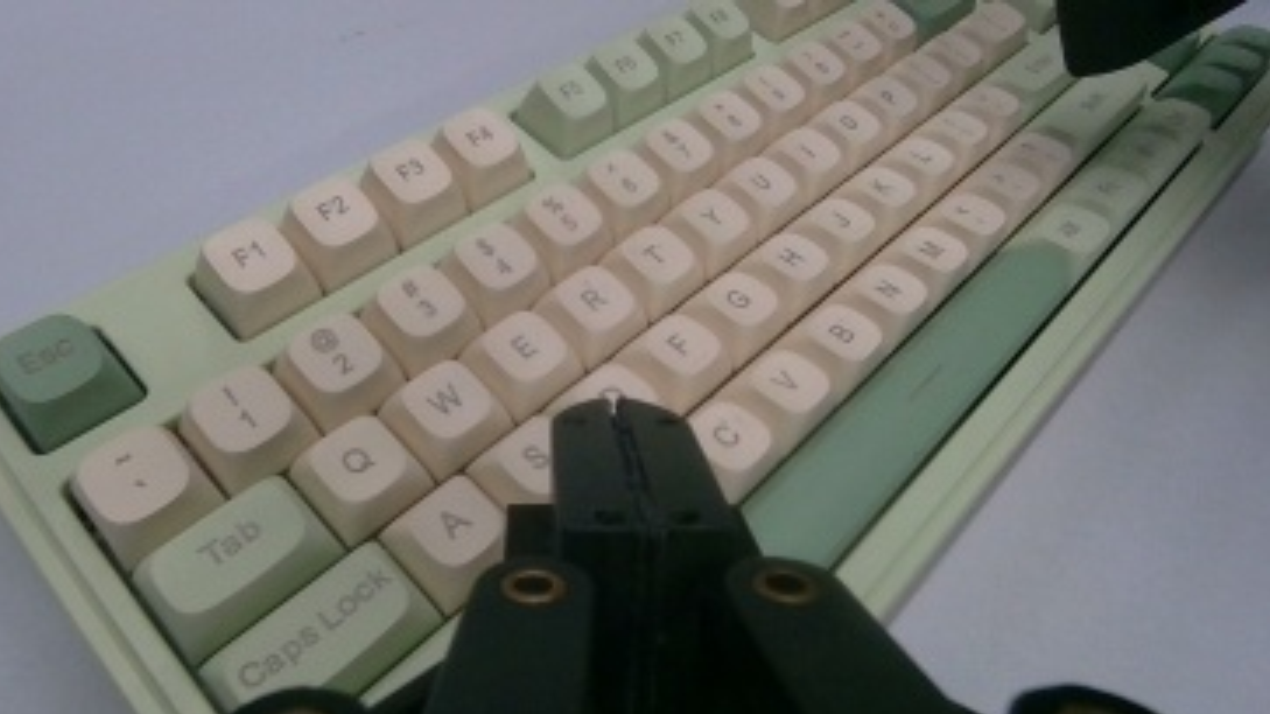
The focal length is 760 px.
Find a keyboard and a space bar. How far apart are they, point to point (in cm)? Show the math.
Keyboard: at (806, 225), depth ≈ 17.1 cm
Space bar: at (827, 491), depth ≈ 13.4 cm
Offset in the image plane ≈ 5.7 cm
Depth offset = 17.1 - 13.4 = 3.7 cm
Straight-line distance = sqrt(offset in the image plane^2 + depth offset^2) = sqrt(5.7^2 + 3.7^2) = 6.8 cm
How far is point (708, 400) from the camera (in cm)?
14.6
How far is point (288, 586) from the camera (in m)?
0.12
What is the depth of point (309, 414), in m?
0.13
